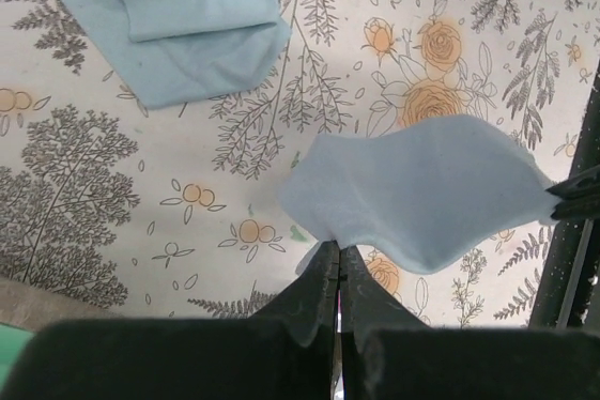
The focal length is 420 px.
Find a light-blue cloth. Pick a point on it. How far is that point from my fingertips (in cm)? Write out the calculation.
Where the fingertips would meet: at (338, 252), depth: about 14.9 cm
Light-blue cloth: at (190, 31), depth: about 20.7 cm
Forward = object depth - fingertip depth = 20.7 - 14.9 = 5.8 cm
Right of the fingertips: about -7.4 cm
Down from the fingertips: about -10.3 cm
Distance = sqrt(forward^2 + right^2 + down^2) = sqrt(5.8^2 + (-7.4)^2 + (-10.3)^2) = 13.9 cm
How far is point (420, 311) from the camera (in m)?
0.262
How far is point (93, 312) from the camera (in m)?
0.174
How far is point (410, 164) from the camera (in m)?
0.168
